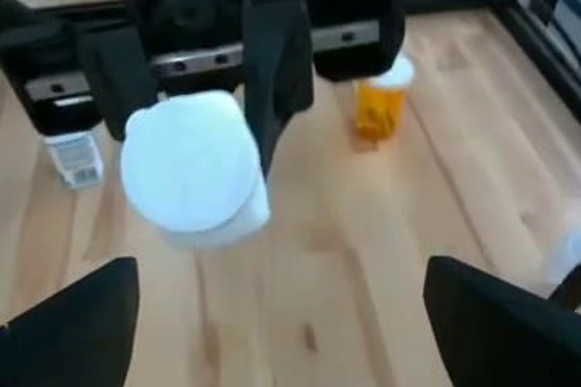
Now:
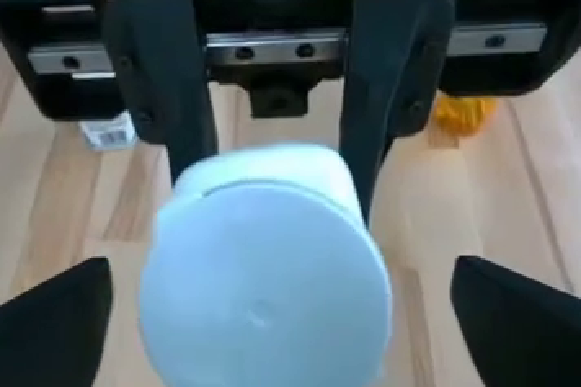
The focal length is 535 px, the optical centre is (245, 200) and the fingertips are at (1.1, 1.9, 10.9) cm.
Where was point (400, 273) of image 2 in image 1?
[342, 251]
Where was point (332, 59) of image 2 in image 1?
[239, 63]
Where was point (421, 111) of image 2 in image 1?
[304, 90]
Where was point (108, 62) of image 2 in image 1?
[85, 84]
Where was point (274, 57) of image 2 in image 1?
[200, 67]
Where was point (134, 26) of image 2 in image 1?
[101, 53]
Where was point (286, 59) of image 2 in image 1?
[208, 67]
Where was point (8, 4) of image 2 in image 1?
[10, 50]
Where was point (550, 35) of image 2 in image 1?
[382, 28]
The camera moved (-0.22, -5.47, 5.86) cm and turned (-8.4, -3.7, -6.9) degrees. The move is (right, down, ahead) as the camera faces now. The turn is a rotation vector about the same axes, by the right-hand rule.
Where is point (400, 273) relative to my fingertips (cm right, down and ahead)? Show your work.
Same point in image 1: (342, 251)
Lens distortion: small
Corrected for the turn = (342, 251) rotated by (8.4, 3.7, 6.9) degrees = (375, 186)
Disparity in y = 186 - 273 = -87 px
Pixels from centre = 186 - 200 = -14 px
Depth = (focal length × move down - pixels from centre × move ahead) / disparity = (535 × (-5.47) - (-14) × 5.86) / (-87) = (-2926.45 - (-82.04)) / (-87) = -2844.41 / (-87) = 32.7 cm
Right of the camera = (x - centre x) × depth / focal length = (400 - 245) × 32.7 / 535 = 9.5 cm
Down from the camera = (y - centre y) × depth / focal length = (273 - 200) × 32.7 / 535 = 4.5 cm
From the fingertips = (right, down, depth) - fingertips = (9.5, 4.5, 32.7) - (1.1, 1.9, 10.9) = (8.4, 2.6, 21.8) cm
Between the fingers? no
